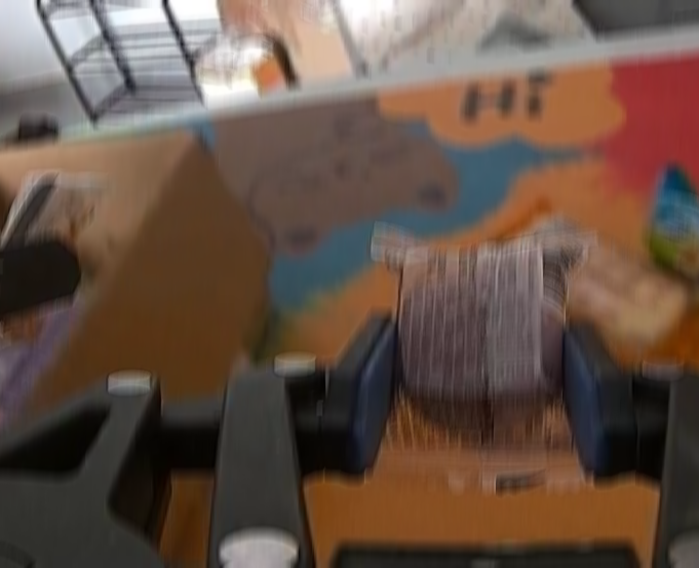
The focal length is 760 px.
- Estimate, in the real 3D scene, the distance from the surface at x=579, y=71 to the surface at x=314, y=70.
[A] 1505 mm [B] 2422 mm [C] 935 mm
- [A] 1505 mm
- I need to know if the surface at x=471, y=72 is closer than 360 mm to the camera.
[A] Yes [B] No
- [B] No
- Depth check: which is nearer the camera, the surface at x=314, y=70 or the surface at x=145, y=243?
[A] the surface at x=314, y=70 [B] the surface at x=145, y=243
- [B] the surface at x=145, y=243
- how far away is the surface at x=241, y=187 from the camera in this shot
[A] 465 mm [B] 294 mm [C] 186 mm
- [A] 465 mm
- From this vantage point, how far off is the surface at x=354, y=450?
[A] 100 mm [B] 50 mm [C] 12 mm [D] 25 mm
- [A] 100 mm
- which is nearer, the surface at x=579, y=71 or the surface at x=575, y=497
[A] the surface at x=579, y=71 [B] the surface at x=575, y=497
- [B] the surface at x=575, y=497
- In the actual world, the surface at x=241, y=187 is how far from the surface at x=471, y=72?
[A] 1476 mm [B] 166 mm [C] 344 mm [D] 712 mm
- [B] 166 mm
